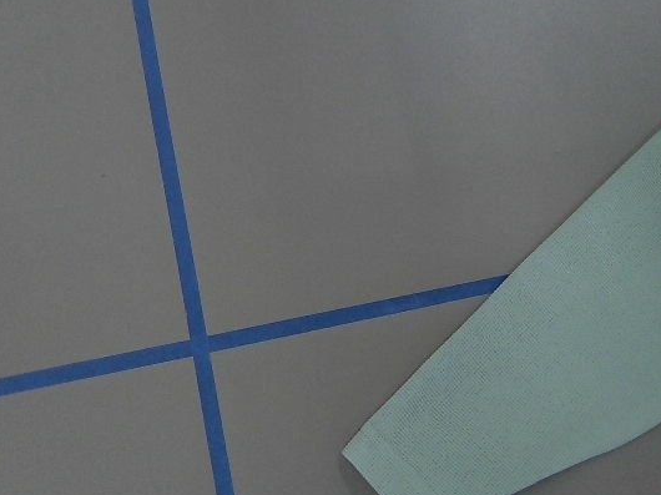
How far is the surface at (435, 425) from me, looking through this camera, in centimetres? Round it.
36 centimetres
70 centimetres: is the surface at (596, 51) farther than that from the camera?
no
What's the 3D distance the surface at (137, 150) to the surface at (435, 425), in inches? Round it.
10 inches
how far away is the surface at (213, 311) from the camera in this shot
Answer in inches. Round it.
14 inches
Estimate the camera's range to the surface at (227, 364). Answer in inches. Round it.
14 inches
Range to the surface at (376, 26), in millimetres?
391 millimetres
